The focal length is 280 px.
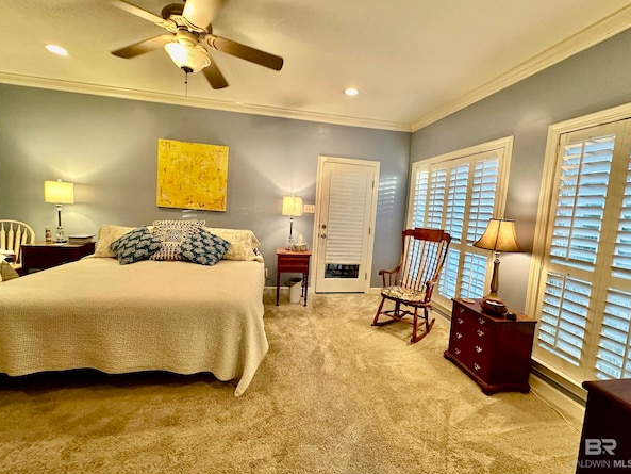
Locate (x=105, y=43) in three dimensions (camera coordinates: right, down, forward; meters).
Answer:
(-1.78, -1.65, 2.31)

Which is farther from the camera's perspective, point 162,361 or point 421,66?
point 421,66

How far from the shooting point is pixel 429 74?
249 centimetres

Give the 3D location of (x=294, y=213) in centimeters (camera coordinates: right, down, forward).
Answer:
(-27, -30, 351)

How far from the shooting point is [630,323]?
5.06 feet

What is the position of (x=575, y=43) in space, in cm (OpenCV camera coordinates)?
(178, -133, 186)

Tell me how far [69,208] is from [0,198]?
0.72 metres

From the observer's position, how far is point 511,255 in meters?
2.35

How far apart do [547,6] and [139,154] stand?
13.3 feet

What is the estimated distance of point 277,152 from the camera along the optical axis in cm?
373

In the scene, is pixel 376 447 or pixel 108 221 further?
pixel 108 221

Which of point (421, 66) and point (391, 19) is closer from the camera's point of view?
point (391, 19)

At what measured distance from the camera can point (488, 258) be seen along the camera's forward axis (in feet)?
8.47

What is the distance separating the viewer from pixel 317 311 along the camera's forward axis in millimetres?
3347

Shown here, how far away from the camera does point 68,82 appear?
317 centimetres

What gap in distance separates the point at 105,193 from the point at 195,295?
2.62 m

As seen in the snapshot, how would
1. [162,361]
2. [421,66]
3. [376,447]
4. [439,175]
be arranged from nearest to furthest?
1. [376,447]
2. [162,361]
3. [421,66]
4. [439,175]

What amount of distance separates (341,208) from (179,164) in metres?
2.20

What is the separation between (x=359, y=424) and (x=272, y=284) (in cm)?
246

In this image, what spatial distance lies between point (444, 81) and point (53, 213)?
4.65 metres

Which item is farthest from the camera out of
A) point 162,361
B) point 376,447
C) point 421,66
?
point 421,66

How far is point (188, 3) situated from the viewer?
4.89 feet

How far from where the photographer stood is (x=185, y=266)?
2.51m
